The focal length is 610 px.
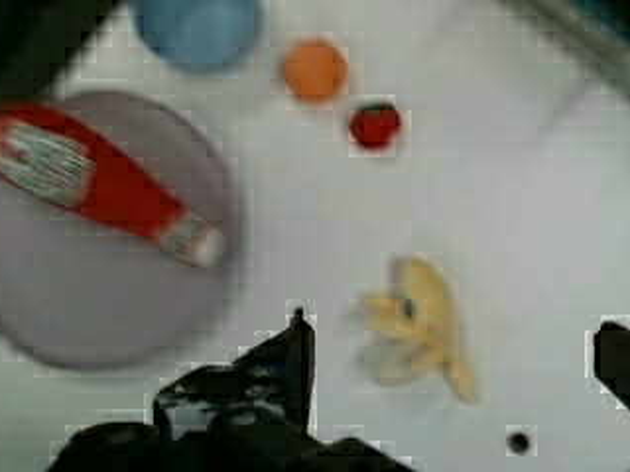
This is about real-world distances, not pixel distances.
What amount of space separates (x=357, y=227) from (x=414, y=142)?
9.2 cm

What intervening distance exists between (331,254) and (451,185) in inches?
4.91

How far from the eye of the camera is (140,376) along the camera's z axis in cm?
53.8

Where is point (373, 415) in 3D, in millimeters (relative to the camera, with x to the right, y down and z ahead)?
(52, 161, 544)

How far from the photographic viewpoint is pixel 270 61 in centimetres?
53.2

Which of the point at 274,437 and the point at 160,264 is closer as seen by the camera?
the point at 274,437

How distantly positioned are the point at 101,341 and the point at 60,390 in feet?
0.182

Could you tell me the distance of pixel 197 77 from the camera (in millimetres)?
532

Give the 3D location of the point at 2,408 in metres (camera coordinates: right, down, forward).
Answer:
(-0.269, 0.149, 0.537)

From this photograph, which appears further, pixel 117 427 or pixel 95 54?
pixel 95 54

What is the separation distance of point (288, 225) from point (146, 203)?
0.121m

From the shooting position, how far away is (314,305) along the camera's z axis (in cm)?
54.1

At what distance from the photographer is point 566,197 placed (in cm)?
54.4

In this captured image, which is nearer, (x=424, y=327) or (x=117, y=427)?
(x=117, y=427)

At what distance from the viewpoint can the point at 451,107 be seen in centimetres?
53.9

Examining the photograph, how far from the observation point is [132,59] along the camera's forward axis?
52.7 cm

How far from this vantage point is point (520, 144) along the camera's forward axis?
541mm

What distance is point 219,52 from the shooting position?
1.718ft

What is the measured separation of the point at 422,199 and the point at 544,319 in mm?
156

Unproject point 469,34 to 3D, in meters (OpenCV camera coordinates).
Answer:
(0.137, -0.179, 0.535)

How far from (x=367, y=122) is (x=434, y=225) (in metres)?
0.109
